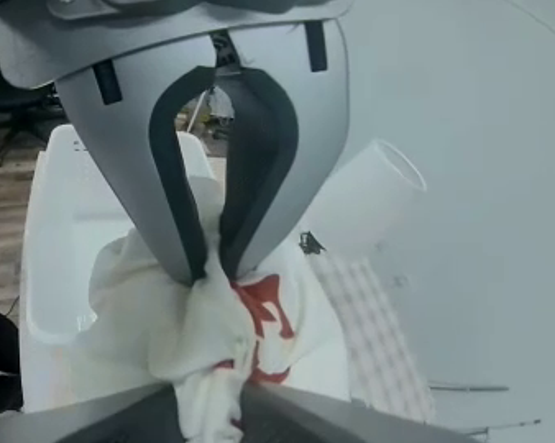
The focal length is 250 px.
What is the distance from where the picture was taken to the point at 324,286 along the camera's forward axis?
0.67 m

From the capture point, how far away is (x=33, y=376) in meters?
0.21

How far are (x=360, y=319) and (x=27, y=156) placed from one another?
6.812 feet

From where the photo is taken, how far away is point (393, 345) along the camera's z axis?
683mm

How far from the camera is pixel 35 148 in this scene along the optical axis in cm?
119.7

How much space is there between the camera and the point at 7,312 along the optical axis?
2.077 feet

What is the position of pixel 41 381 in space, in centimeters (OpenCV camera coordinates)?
(-34.7, 24.2, 21.9)

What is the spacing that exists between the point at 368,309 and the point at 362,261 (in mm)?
170

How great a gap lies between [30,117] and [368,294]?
2315 mm

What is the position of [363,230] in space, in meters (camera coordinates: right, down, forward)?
(0.136, 0.013, 0.397)

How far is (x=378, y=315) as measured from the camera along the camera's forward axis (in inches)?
28.21

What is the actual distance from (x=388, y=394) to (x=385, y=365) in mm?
80

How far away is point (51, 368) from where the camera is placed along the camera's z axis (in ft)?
0.78

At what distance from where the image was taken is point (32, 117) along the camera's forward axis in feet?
3.98

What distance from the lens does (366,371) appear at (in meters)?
0.58

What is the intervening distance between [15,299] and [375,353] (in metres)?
1.44

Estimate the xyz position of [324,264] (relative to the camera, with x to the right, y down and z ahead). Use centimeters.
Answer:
(13.6, 12.2, 71.8)
